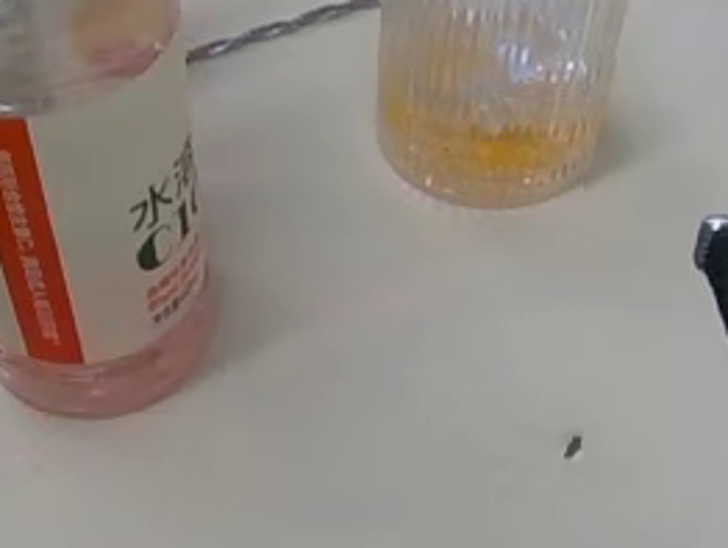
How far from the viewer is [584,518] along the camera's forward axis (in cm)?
26.6

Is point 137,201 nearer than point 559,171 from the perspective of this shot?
Yes

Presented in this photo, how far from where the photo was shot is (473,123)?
31.4cm

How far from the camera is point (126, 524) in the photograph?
0.259m

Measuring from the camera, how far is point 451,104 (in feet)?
1.022

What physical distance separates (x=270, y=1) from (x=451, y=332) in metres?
0.159

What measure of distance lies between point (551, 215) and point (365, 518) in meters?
0.115

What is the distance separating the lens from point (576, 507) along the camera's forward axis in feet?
0.880

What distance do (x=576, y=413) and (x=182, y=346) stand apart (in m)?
0.100

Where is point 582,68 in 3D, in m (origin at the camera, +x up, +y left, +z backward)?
(0.057, -0.060, -0.306)

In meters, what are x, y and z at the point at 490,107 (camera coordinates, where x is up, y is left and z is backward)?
(0.047, -0.035, -0.308)

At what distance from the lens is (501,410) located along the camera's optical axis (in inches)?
11.24

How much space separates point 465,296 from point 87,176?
127mm

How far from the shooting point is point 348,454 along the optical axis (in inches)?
10.80

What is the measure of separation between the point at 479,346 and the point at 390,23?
9.3cm

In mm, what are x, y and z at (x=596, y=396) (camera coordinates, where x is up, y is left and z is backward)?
(-30, -58, -289)

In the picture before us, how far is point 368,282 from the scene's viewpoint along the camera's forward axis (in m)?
0.312

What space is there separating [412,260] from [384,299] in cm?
1.7

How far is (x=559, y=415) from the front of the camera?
11.21 inches
